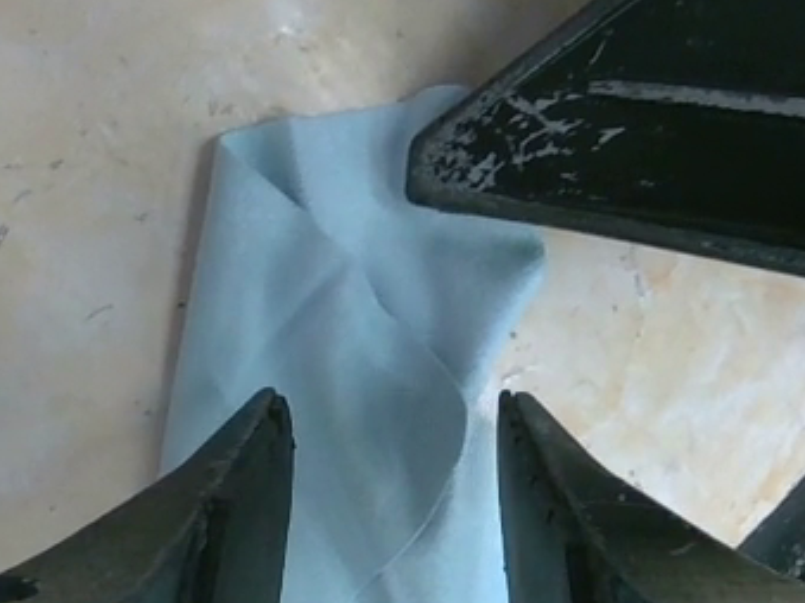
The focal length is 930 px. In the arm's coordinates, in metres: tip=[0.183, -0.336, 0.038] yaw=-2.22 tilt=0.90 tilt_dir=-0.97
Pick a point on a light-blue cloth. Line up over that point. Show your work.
Light-blue cloth: pixel (347, 297)
Where the gripper would land: (352, 400)
Offset right in the image: about -0.001 m
Offset up in the image: about 0.019 m
Image right, in the arm's axes = (cos(yaw), sin(yaw)) = (cos(-2.22), sin(-2.22)) = (-0.605, -0.797)
Image up, in the arm's axes = (-sin(yaw), cos(yaw)) = (0.797, -0.605)
Move = offset right * image right + offset up * image up = -0.001 * (-0.605, -0.797) + 0.019 * (0.797, -0.605) = (0.016, -0.011) m
New position = tip + move = (0.183, -0.336) + (0.016, -0.011) = (0.199, -0.347) m
Length of the move = sqrt(0.016^2 + (-0.011)^2) = 0.019 m
Lined up already (within 0.02 m)? 0.019 < 0.02, so yes
